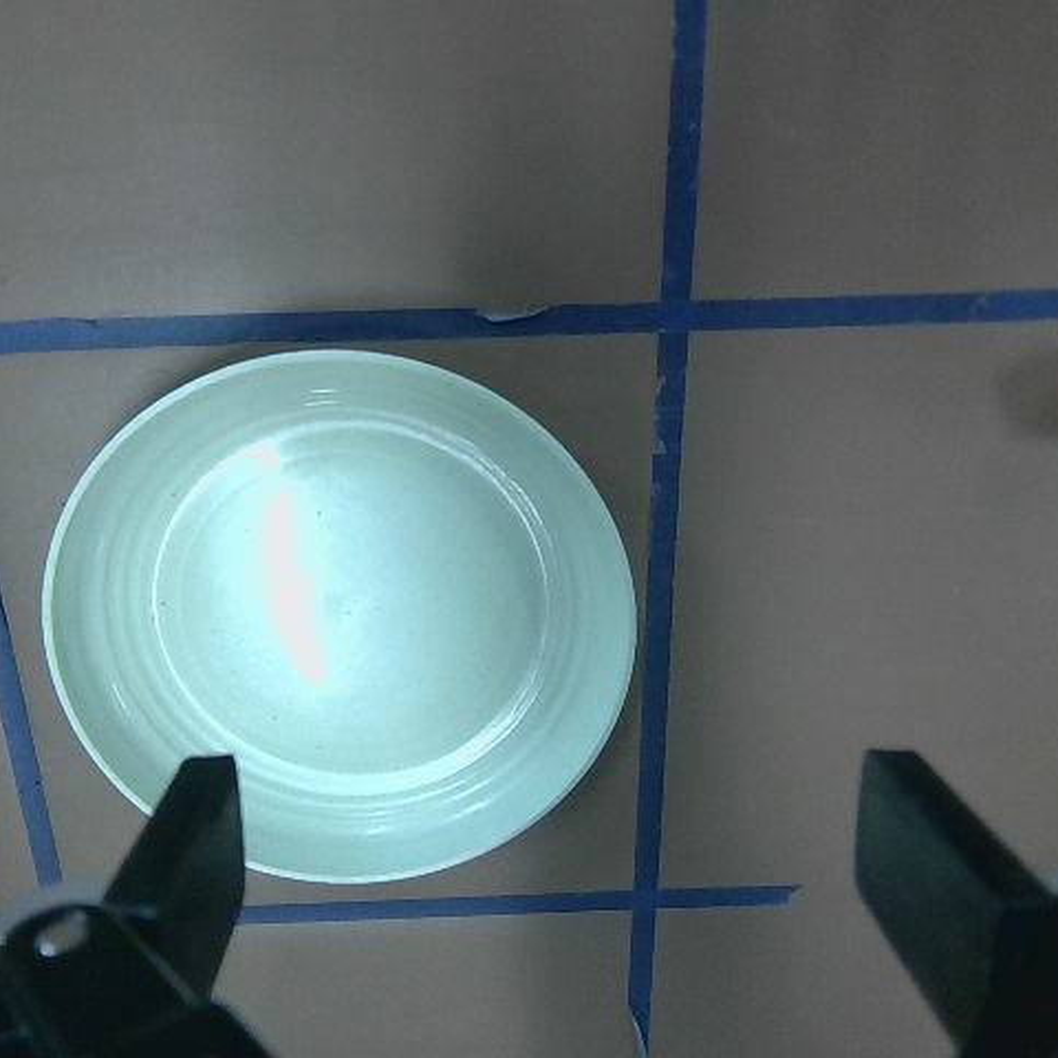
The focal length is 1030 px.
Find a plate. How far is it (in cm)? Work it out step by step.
Pixel: (336, 571)
Endpoints: (83, 476), (597, 749)
Apparent size = √((597 - 83)² + (749 - 476)²) = 582 px
Real size ≈ 19.5 cm
Depth = focal length · real size / apparent size = 1030 · 19.5 / 582 = 34.5 cm
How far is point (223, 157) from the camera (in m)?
0.312
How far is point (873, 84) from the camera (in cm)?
30.9
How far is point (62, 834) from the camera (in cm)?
40.0
